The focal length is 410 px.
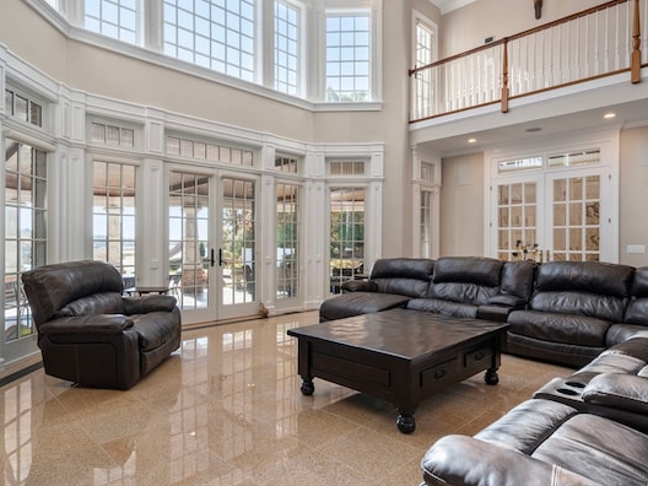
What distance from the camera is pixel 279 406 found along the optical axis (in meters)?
2.95

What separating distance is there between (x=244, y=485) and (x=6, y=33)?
14.0ft

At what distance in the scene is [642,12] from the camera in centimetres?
591

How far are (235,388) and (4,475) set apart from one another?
5.16 ft

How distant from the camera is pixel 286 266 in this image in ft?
22.1

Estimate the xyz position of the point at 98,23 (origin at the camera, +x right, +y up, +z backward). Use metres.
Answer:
(-2.72, 2.64, -4.73)

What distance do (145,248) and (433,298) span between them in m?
3.71

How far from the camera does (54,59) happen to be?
164 inches

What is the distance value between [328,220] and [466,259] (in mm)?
2544

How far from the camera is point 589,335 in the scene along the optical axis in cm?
388

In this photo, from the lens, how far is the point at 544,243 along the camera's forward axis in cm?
692

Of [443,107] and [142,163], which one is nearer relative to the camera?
[142,163]

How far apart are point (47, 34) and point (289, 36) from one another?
3.82m

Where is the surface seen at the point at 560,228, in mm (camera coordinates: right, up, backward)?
(3751, 224, -6772)

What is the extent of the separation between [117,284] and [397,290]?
349 centimetres

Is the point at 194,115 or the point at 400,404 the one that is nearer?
the point at 400,404

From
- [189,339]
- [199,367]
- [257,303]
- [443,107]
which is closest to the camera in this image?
[199,367]

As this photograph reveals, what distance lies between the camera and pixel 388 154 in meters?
7.01

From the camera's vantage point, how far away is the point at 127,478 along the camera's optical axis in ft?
6.65

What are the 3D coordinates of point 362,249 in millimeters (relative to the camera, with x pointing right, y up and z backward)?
(653, -118, -7108)

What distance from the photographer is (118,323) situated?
10.3 feet

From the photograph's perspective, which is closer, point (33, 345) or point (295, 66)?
point (33, 345)

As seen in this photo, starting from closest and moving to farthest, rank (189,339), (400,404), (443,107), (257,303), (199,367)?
(400,404), (199,367), (189,339), (257,303), (443,107)
